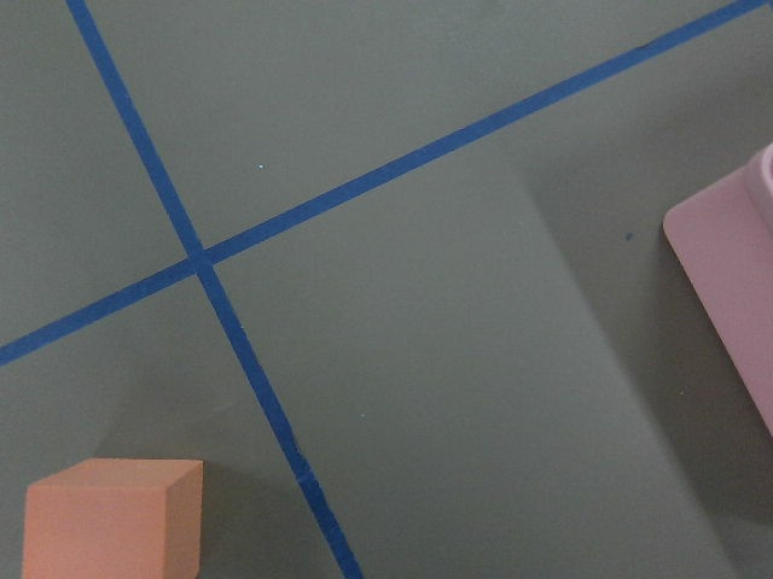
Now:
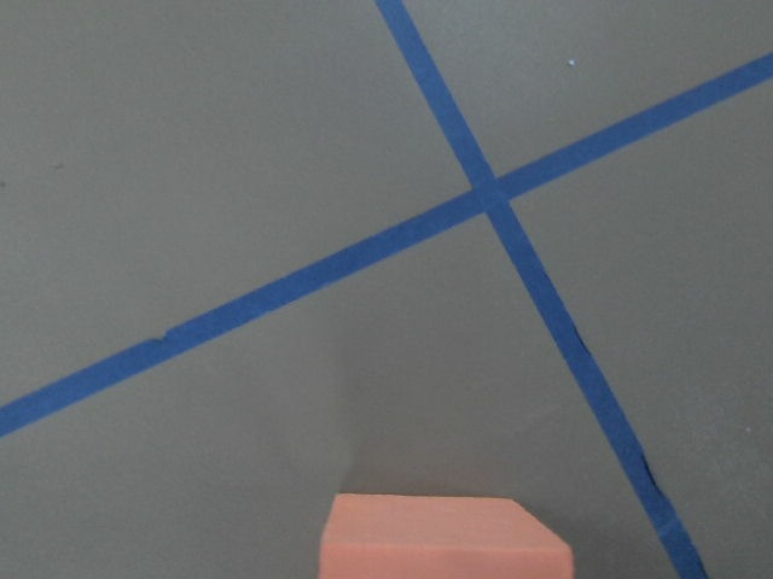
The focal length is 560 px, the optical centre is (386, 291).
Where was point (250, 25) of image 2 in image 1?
[38, 144]
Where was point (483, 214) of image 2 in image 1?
[195, 274]
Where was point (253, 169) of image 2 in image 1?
[39, 246]
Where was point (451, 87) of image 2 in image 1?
[176, 186]
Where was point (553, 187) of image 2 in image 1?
[244, 256]
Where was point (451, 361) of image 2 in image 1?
[168, 373]
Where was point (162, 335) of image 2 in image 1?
out of view
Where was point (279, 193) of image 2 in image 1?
[57, 262]
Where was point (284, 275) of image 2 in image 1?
[59, 318]
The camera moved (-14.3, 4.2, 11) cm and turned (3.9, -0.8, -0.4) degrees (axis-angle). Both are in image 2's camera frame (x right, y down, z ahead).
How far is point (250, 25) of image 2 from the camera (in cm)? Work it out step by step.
In image 1: (38, 144)
Lens distortion: small
With the camera's turn undone = (38, 144) rotated by (-3.9, 0.8, 0.4) degrees = (55, 183)
Disparity in x = 55 - 250 = -195 px
Pixels from centre = 55 - 386 = -331 px
Depth = (focal length × move right - pixels from centre × move ahead) / disparity = (560 × (-14.3) - (-331) × 11) / (-195) = (-8008 - (-3641)) / (-195) = -4367 / (-195) = 22.4 cm
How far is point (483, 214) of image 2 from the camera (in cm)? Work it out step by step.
In image 1: (195, 274)
Lens distortion: small
With the camera's turn undone = (195, 274) rotated by (-3.9, 0.8, 0.4) degrees = (204, 311)
Disparity in x = 204 - 483 = -279 px
Pixels from centre = 204 - 386 = -182 px
Depth = (focal length × move right - pixels from centre × move ahead) / disparity = (560 × (-14.3) - (-182) × 11) / (-279) = (-8008 - (-2002)) / (-279) = -6006 / (-279) = 21.5 cm
